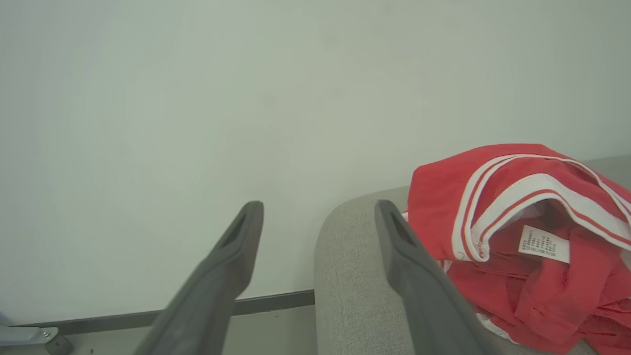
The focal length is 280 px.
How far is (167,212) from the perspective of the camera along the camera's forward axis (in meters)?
0.58

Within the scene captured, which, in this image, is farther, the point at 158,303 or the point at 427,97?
the point at 158,303

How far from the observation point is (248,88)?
0.48 metres

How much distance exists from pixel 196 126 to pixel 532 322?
0.52 metres

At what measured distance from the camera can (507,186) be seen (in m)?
0.19

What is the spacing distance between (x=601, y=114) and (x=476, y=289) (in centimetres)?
52.4

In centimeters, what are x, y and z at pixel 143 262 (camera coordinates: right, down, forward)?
(-38.4, 19.0, 63.1)

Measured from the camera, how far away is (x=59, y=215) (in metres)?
0.58

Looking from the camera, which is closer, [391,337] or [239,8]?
[391,337]

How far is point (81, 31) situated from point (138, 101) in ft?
0.39

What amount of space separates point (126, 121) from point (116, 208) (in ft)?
0.62

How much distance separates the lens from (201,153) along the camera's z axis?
20.66 inches

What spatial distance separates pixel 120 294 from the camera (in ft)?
2.20

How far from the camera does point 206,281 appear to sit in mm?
74

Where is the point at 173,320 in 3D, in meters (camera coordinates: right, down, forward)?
(-0.033, 0.033, 0.063)

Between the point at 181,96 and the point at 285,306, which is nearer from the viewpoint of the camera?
the point at 181,96

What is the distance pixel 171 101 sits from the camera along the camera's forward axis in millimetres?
488

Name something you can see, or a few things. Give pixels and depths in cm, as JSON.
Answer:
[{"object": "clothing", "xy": [537, 243], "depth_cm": 18.5}]
